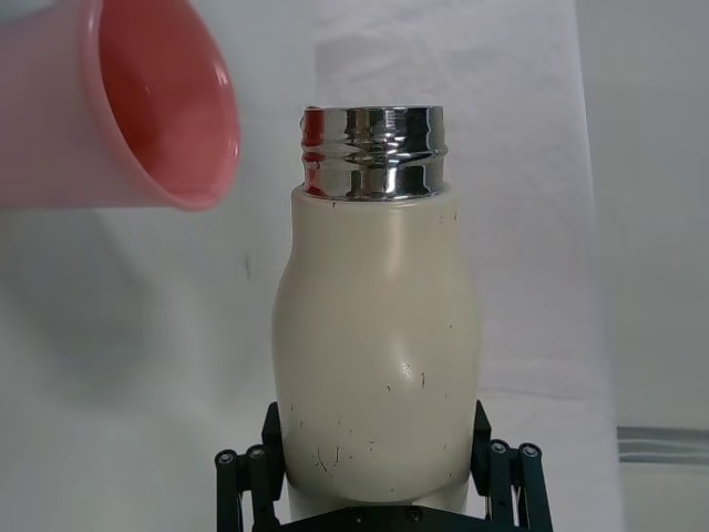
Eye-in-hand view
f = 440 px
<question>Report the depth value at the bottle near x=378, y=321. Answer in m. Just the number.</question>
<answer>0.115</answer>
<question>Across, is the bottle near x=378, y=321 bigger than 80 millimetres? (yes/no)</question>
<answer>no</answer>
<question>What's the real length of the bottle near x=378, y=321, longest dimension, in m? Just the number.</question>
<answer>0.113</answer>
